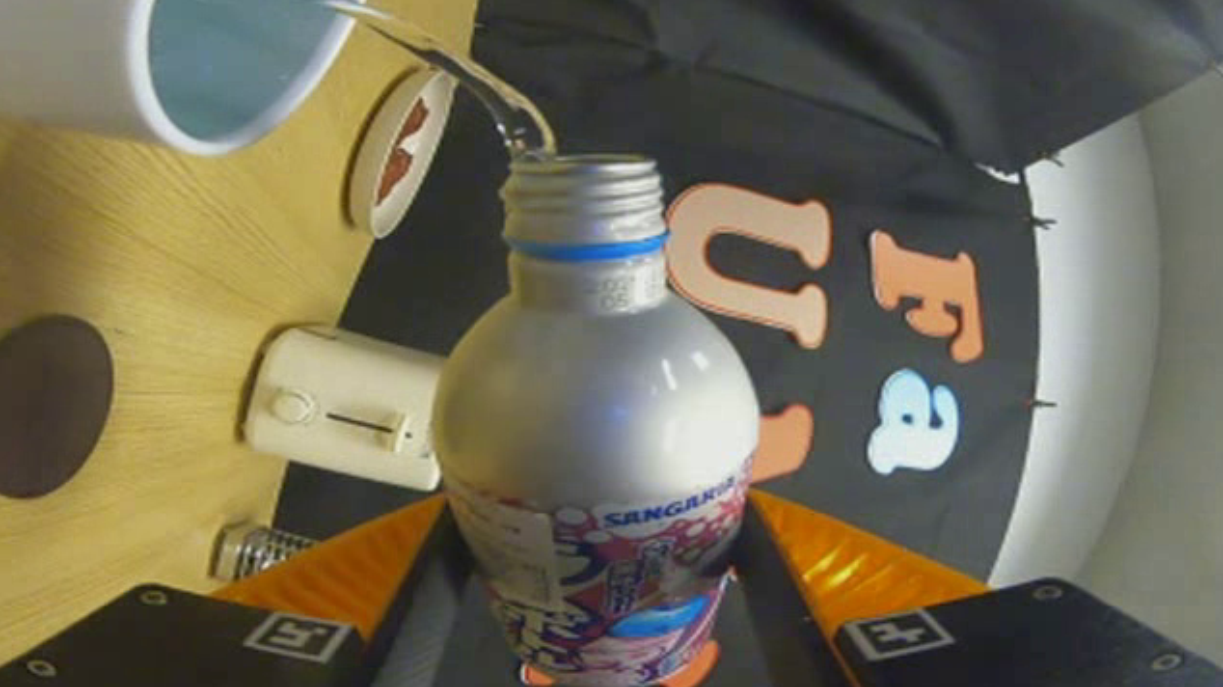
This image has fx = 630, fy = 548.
The breadth of the bottle at (597, 392) is about 0.060 m.
The bottle at (597, 392) appears at a camera distance of 0.101 m.
